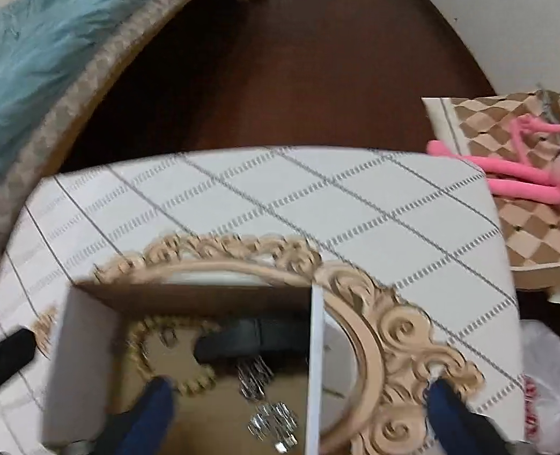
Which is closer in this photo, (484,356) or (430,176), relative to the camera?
(484,356)

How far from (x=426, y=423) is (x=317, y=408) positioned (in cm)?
10.5

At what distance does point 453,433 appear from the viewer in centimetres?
7.5

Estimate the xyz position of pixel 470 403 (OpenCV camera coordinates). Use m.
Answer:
(0.138, 0.121, 0.184)

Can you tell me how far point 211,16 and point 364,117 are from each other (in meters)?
1.340

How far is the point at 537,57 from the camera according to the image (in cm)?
62.2

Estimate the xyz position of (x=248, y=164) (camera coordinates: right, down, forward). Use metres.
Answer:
(-0.032, -0.063, 0.326)

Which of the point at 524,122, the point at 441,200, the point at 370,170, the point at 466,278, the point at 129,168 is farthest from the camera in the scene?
the point at 524,122

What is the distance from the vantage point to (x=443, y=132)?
63.2cm

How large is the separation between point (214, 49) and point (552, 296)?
1585 millimetres

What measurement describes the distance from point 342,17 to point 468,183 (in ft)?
5.272

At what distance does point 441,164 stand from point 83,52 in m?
0.730

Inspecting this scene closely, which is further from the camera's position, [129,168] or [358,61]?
[358,61]

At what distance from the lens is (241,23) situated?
60.90 inches

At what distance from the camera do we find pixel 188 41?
1.509m

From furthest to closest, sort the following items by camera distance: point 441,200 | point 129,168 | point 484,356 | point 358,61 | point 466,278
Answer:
point 358,61 → point 129,168 → point 441,200 → point 466,278 → point 484,356

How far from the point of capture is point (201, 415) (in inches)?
8.11

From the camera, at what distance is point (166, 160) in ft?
1.150

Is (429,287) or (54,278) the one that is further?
(54,278)

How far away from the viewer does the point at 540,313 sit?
0.548 metres

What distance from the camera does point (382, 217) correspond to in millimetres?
275

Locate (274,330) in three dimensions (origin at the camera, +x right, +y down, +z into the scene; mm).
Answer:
(-3, 60, 187)

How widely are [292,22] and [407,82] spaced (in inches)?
29.97
